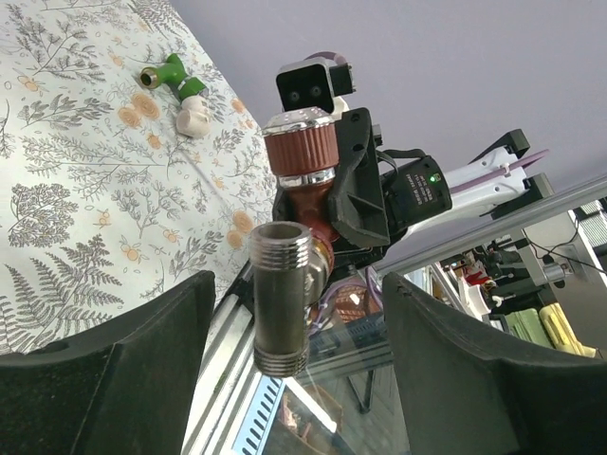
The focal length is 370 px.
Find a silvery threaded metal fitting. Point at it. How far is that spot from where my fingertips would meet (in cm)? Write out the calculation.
Where the fingertips would meet: pixel (296, 278), depth ≈ 14.9 cm
Silvery threaded metal fitting: pixel (281, 244), depth ≈ 11.1 cm
Ahead = object depth - fingertip depth = 11.1 - 14.9 = -3.8 cm
Right of the fingertips ≈ -0.4 cm
Down from the fingertips ≈ -1.5 cm
Straight-line distance = √(ahead² + right² + down²) = √((-3.8)² + (-0.4)² + (-1.5)²) = 4.1 cm
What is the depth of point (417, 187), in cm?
32.8
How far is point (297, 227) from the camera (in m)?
0.12
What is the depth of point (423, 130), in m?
0.71
